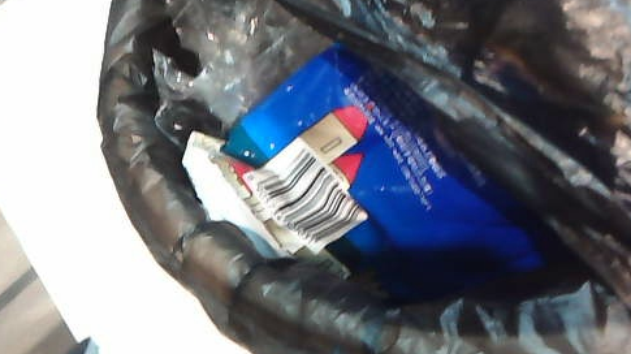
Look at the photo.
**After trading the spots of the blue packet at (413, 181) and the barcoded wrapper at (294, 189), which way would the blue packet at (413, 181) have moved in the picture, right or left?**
Left

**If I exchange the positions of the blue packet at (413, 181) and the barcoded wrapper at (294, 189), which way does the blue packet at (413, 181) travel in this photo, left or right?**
Left

